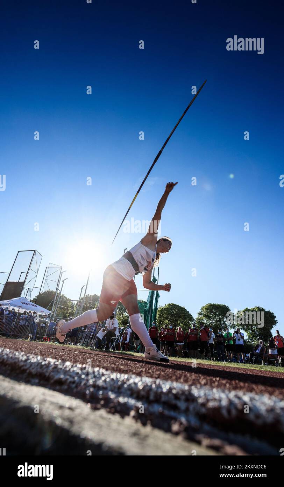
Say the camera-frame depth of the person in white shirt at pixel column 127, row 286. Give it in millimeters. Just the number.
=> 2765
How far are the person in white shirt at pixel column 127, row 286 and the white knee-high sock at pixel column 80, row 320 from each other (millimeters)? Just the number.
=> 602
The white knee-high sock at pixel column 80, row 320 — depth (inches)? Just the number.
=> 111.8
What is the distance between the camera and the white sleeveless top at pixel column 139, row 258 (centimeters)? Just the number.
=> 273.7
